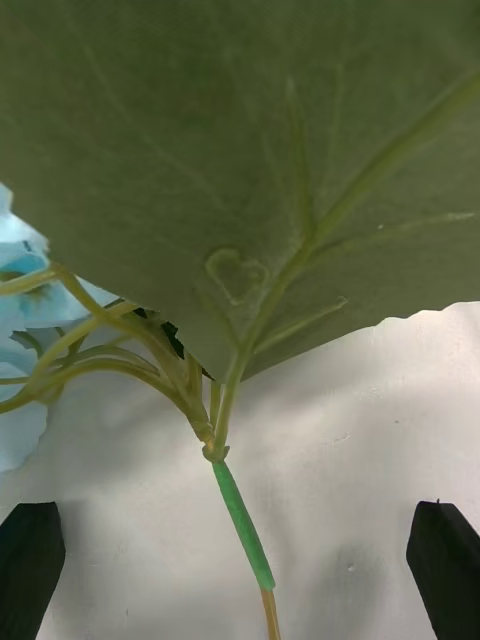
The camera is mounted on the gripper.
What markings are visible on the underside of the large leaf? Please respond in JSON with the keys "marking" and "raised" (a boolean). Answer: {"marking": "branching veins", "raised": true}
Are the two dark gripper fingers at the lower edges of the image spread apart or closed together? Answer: The two dark gripper fingers are spread apart.
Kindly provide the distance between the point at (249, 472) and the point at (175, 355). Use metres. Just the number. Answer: 0.040
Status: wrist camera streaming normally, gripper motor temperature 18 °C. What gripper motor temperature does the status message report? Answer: 18 °C
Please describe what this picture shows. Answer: The picture shows what appears to be an artificial plant with a large green leaf, branching stems and light blue petals against a pale surface, between two dark gripper fingers.
